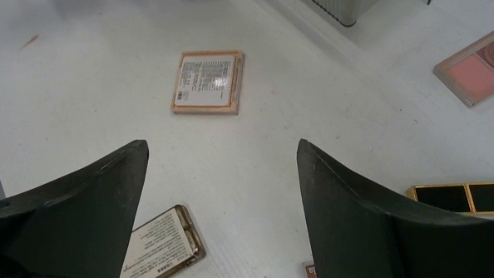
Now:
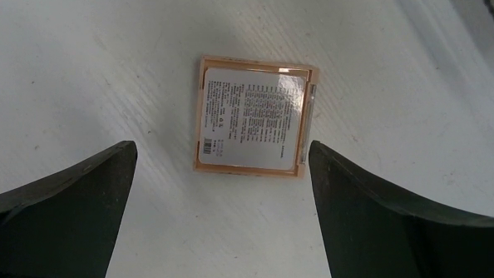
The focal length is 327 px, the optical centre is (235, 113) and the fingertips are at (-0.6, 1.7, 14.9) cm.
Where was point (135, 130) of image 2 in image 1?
[146, 97]
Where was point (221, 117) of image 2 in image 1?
[188, 79]
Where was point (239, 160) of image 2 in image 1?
[197, 101]
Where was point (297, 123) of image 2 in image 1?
[230, 78]
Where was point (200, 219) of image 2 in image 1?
[173, 149]
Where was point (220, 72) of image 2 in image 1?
[190, 58]
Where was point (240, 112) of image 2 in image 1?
[199, 75]
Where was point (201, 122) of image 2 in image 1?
[178, 83]
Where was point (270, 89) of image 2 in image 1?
[215, 63]
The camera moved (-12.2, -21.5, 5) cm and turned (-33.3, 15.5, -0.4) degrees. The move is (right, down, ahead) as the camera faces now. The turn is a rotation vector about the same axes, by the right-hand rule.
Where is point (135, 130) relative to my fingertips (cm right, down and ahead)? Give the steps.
Same point in image 1: (146, 97)
Lens distortion: small
Without the rotation = (146, 97) rotated by (33.3, -15.5, 0.4) degrees = (-1, -149)
Disparity in y = -149 - 130 = -279 px
Pixels from centre = -149 - 113 = -262 px
Depth = (focal length × move down - pixels from centre × move ahead) / disparity = (327 × (-21.5) - (-262) × 5) / (-279) = (-7030.5 - (-1310)) / (-279) = -5720.5 / (-279) = 20.5 cm
Right of the camera = (x - centre x) × depth / focal length = (135 - 235) × 20.5 / 327 = -6.3 cm
Down from the camera = (y - centre y) × depth / focal length = (130 - 113) × 20.5 / 327 = 1.1 cm
Offset = (right, down, depth) - fingertips = (-6.3, 1.1, 20.5) - (-0.6, 1.7, 14.9) = (-5.7, -0.6, 5.6) cm
If I closed now, would that point be between the fingertips? no
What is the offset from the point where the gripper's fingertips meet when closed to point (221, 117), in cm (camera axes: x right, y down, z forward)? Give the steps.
Same point in image 1: (188, 79)
Lens distortion: small
Without the rotation = (188, 79) rotated by (33.3, -15.5, 0.4) degrees = (59, -173)
Disparity in y = -173 - 117 = -290 px
Pixels from centre = -173 - 113 = -286 px
Depth = (focal length × move down - pixels from centre × move ahead) / disparity = (327 × (-21.5) - (-286) × 5) / (-290) = (-7030.5 - (-1430)) / (-290) = -5600.5 / (-290) = 19.3 cm
Right of the camera = (x - centre x) × depth / focal length = (221 - 235) × 19.3 / 327 = -0.8 cm
Down from the camera = (y - centre y) × depth / focal length = (117 - 113) × 19.3 / 327 = 0.2 cm
Offset = (right, down, depth) - fingertips = (-0.8, 0.2, 19.3) - (-0.6, 1.7, 14.9) = (-0.2, -1.5, 4.4) cm
If I closed now, would that point be between the fingertips? no
